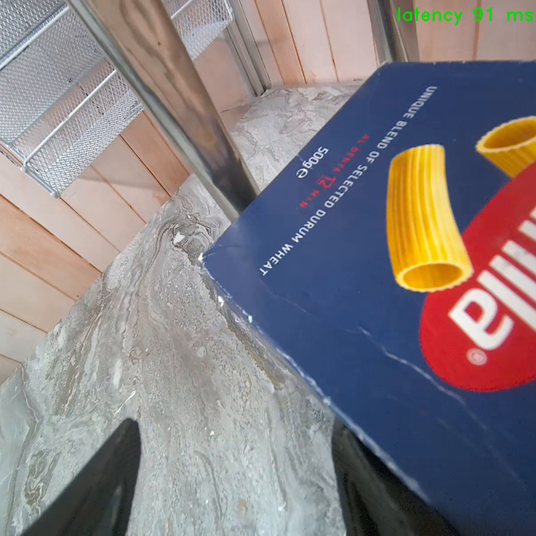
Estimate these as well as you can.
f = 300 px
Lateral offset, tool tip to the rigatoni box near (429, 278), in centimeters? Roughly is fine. 6 cm right
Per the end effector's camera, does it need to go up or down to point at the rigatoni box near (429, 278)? up
